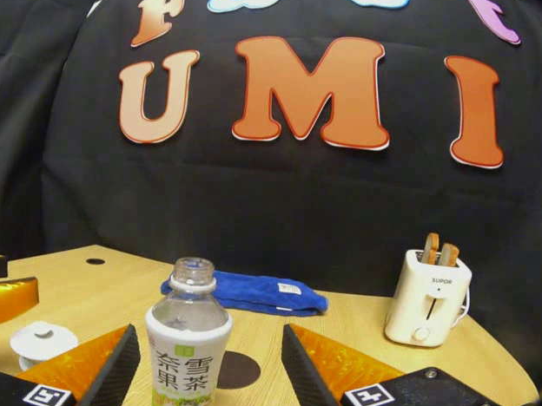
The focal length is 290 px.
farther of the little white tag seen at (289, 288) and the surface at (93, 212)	The surface at (93, 212)
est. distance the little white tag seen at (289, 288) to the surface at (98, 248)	20.6 inches
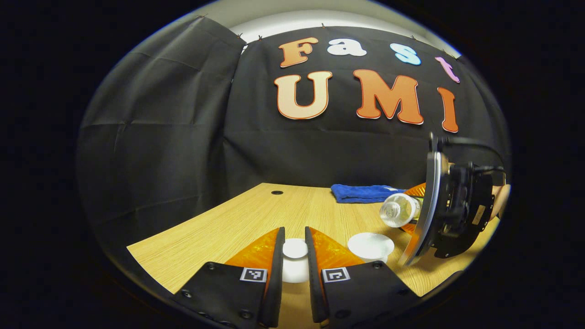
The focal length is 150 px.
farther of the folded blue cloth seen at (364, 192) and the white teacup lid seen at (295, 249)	The folded blue cloth
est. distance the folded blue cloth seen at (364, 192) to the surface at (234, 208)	19.5 inches
